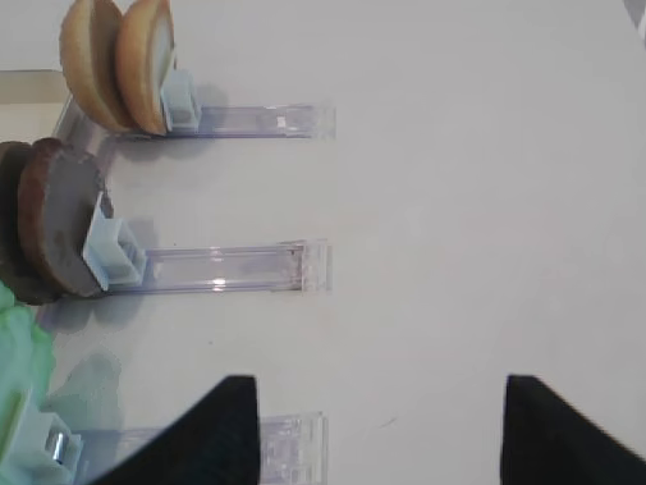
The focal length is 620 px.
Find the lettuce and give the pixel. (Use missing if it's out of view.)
(1, 385)
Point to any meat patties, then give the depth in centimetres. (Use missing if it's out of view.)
(40, 218), 32.2 centimetres
